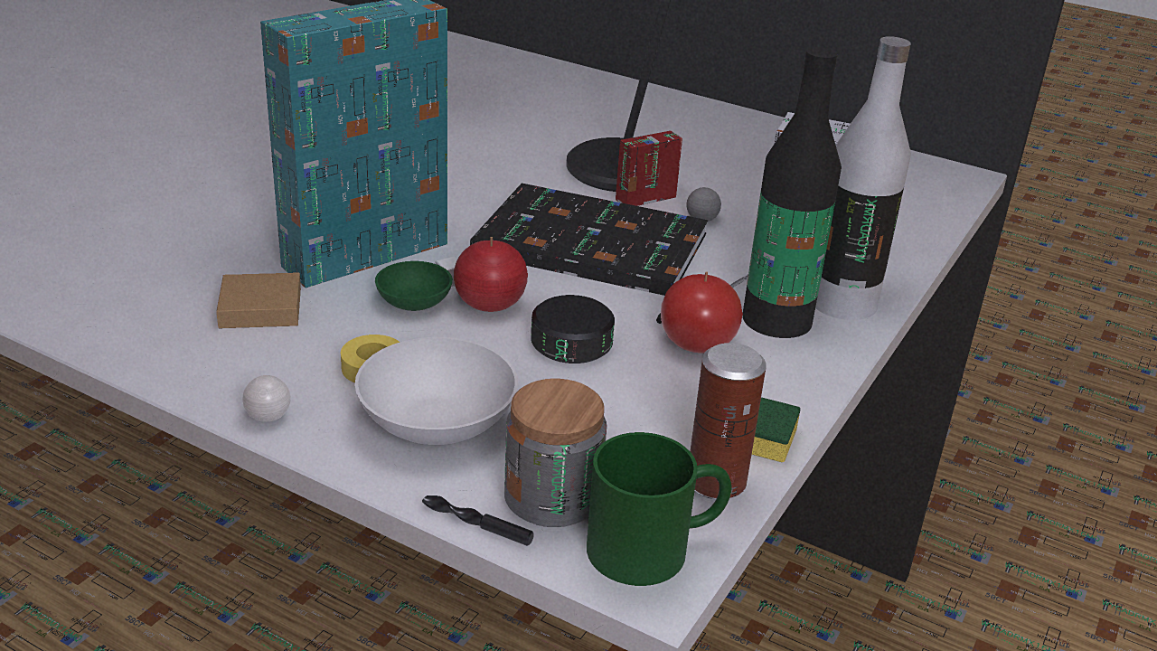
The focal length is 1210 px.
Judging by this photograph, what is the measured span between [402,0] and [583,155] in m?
0.40

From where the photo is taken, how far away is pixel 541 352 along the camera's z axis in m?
1.23

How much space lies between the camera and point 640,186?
1524 mm

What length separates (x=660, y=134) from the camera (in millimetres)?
1526

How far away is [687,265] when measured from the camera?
1.41 metres

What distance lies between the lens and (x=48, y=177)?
1513 mm

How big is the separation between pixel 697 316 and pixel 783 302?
11.3 centimetres

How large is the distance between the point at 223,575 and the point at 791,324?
1.17 m

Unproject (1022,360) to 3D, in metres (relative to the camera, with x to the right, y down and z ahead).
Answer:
(0.992, 0.078, 2.713)

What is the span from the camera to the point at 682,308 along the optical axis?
1.21 m

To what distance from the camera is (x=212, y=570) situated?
2.02m

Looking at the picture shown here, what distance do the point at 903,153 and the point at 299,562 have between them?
127.4 centimetres

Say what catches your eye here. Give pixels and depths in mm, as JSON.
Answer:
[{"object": "box", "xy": [358, 135], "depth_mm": 1276}, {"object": "book", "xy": [596, 238], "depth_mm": 1419}]

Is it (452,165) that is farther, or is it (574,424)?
(452,165)

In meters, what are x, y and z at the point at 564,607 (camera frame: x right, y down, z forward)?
(-0.011, 0.222, 0.959)

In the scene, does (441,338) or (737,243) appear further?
(737,243)

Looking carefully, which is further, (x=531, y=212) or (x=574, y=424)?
(x=531, y=212)

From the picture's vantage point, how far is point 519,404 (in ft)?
3.24
